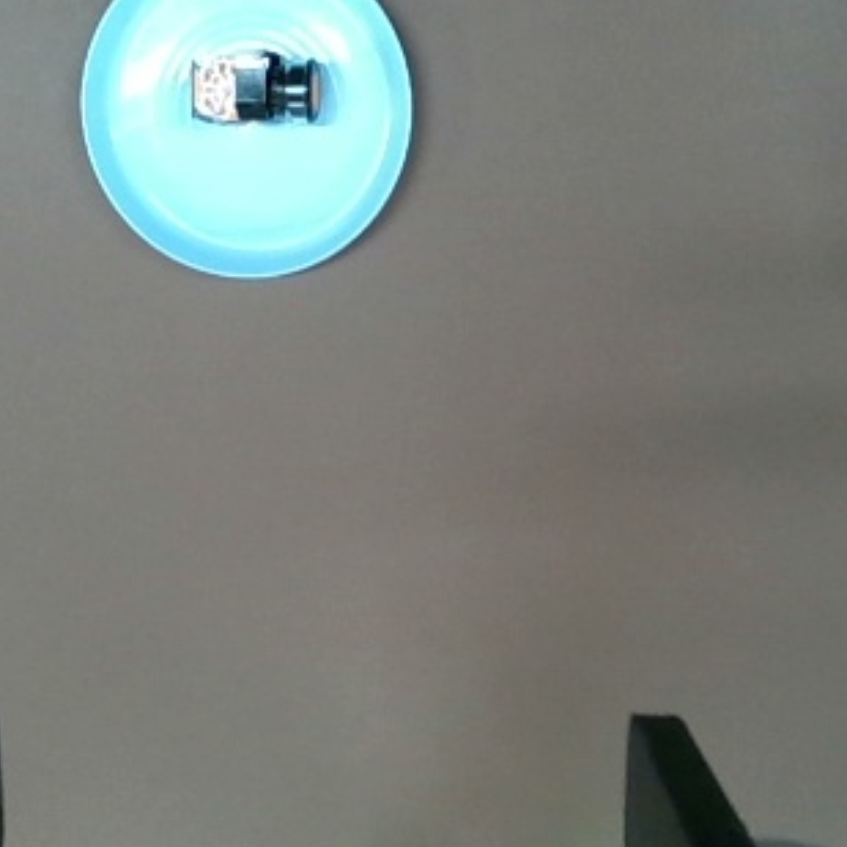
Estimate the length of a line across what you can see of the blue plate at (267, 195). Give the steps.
Real size ≈ 18.4 cm
Edge pixels: (80, 105), (409, 105)
Size in pixels = 409 - 80 = 329 px
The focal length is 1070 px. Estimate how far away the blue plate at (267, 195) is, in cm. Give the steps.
Depth = focal length · real size / size in pixels = 1070 · 18.4 / 329 = 59.8 cm
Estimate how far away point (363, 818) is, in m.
0.701
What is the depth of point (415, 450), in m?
0.641
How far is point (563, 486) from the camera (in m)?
0.638
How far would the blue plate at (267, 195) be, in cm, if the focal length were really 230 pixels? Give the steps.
Depth = focal length · real size / size in pixels = 230 · 18.4 / 329 = 12.9 cm
